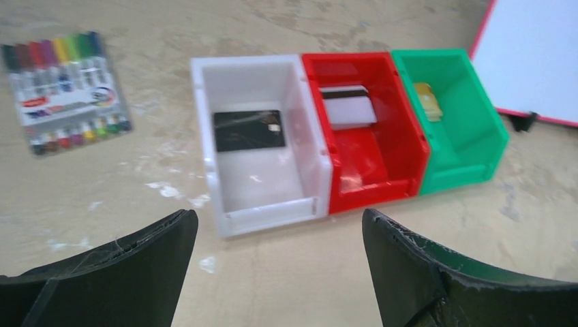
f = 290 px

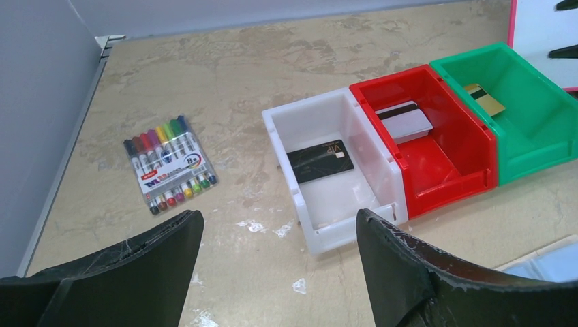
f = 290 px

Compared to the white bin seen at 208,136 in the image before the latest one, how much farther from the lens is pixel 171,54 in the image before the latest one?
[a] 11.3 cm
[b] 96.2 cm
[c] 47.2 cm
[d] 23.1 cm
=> [a] 11.3 cm
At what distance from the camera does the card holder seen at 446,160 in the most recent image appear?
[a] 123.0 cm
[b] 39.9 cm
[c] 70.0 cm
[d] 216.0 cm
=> [b] 39.9 cm
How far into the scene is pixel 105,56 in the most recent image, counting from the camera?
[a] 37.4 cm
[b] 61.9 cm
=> [b] 61.9 cm
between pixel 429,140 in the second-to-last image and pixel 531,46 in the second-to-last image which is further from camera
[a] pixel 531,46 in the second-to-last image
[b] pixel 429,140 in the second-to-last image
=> [a] pixel 531,46 in the second-to-last image
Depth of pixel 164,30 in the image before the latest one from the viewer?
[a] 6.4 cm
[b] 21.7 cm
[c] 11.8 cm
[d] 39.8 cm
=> [d] 39.8 cm
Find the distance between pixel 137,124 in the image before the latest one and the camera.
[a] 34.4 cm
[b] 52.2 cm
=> [a] 34.4 cm
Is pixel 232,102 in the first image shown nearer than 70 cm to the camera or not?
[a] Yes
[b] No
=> [a] Yes
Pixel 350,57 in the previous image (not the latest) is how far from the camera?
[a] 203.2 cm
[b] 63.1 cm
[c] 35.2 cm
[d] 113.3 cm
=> [c] 35.2 cm
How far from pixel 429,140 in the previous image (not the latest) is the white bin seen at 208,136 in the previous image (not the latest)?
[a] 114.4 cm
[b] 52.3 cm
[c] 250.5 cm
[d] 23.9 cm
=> [d] 23.9 cm
